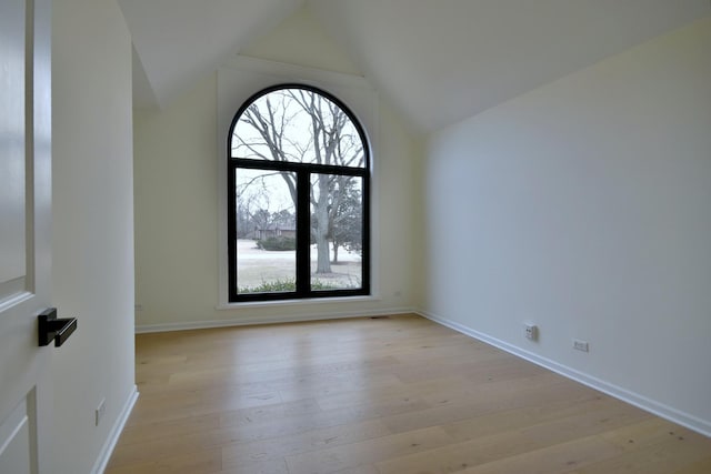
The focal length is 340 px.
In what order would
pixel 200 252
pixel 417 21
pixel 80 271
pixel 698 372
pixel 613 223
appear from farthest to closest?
pixel 200 252 > pixel 417 21 > pixel 613 223 > pixel 698 372 > pixel 80 271

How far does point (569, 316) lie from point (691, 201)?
1174 mm

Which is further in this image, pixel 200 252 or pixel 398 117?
pixel 398 117

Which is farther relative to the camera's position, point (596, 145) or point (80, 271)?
point (596, 145)

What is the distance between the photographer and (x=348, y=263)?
4820 mm

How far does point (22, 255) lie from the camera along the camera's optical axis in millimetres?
735

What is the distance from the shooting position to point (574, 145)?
2.76 meters

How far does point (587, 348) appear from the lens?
2674mm

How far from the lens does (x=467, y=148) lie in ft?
13.0

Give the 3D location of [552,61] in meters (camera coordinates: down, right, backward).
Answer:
(-1.43, 1.61, -2.80)

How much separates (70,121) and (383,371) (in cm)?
257

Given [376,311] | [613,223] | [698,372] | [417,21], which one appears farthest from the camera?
[376,311]

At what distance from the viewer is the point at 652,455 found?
71.4 inches

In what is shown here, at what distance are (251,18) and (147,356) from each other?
3.48 m

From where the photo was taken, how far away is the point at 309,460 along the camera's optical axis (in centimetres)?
174

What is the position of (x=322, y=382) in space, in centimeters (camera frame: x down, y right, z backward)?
(111, -25, -262)

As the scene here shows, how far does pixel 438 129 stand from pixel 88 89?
374 centimetres

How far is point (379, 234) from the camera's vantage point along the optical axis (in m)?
4.80

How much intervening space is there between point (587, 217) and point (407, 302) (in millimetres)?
2750

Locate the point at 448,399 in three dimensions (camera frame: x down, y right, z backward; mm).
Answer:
(1130, 646, -2393)

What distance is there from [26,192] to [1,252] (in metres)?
0.16

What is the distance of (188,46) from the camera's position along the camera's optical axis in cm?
296

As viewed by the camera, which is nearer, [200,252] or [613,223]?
[613,223]
